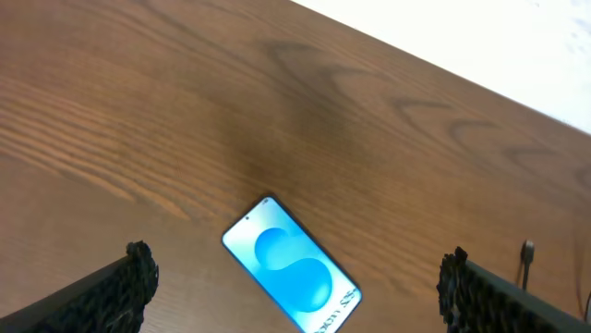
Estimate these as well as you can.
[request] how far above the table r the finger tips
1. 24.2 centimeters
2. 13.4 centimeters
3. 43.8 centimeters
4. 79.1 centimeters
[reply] 1. 24.2 centimeters
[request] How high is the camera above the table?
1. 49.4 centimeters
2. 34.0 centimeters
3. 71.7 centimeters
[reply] 2. 34.0 centimeters
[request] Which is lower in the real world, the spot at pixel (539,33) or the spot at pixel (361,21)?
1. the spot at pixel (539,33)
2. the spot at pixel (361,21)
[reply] 2. the spot at pixel (361,21)
